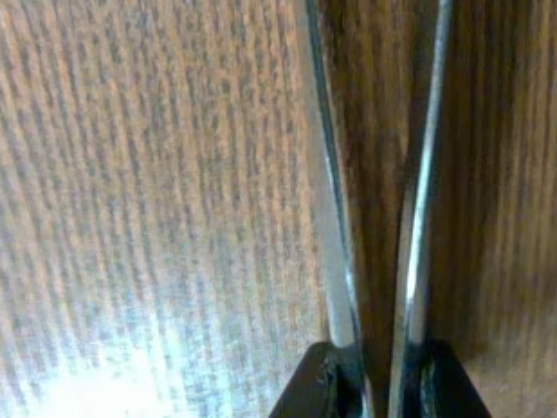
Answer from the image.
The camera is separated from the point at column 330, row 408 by 74 mm.
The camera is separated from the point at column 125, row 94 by 89 mm.
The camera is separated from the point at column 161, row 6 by 84 mm.
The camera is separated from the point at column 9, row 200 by 99 mm.
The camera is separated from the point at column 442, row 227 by 90 mm.
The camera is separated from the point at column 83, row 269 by 102 mm.
